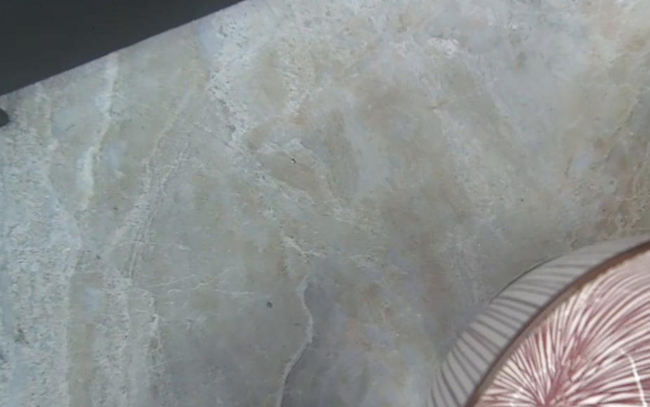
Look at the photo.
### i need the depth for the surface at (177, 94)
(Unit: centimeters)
23.5 cm

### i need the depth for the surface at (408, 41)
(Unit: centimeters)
21.9 cm

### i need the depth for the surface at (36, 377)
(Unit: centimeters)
23.3 cm

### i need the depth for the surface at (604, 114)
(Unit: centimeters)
20.0 cm

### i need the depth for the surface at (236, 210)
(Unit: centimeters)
22.5 cm

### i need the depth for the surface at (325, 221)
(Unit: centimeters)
21.7 cm

